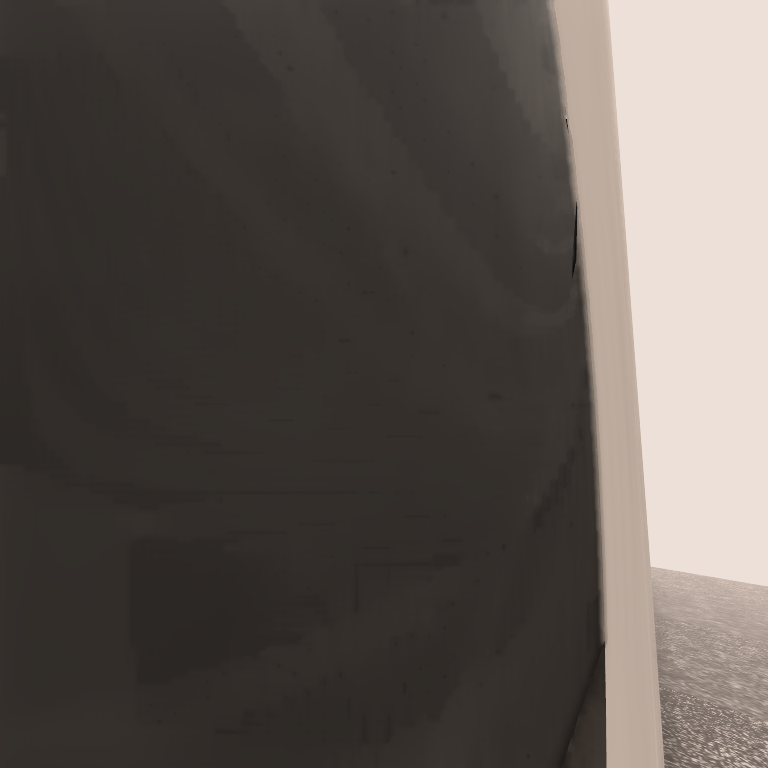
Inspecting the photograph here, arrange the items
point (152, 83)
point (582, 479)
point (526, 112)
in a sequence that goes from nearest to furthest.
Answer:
point (152, 83) < point (526, 112) < point (582, 479)

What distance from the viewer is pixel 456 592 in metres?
0.236

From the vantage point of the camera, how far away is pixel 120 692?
0.086 metres

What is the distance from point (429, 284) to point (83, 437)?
19.0cm

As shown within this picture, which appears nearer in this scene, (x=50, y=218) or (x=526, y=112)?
(x=50, y=218)

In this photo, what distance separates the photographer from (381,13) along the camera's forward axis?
0.665 ft

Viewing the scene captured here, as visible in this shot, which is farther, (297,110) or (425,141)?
(425,141)

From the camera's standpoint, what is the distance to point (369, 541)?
165mm

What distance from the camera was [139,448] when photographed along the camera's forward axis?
0.092 metres

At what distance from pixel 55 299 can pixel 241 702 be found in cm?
11.9

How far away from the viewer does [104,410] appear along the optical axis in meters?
0.086

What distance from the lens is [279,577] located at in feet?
0.408

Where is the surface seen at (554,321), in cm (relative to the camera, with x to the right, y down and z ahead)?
(26.8, -9.8, 59.2)

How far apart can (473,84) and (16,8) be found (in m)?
0.345

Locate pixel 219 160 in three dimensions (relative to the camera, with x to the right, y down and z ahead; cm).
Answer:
(-5.0, -6.8, 11.5)

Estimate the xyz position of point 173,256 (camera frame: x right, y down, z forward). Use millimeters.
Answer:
(-57, -34, 102)

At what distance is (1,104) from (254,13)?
0.096m

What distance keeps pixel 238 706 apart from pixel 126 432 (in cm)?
8.6

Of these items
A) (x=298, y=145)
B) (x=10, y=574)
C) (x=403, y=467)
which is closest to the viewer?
(x=10, y=574)

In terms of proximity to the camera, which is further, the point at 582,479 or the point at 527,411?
the point at 582,479

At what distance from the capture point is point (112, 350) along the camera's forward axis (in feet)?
0.291

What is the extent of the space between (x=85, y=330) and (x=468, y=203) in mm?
284

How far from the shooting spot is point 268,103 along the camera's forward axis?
0.436 ft
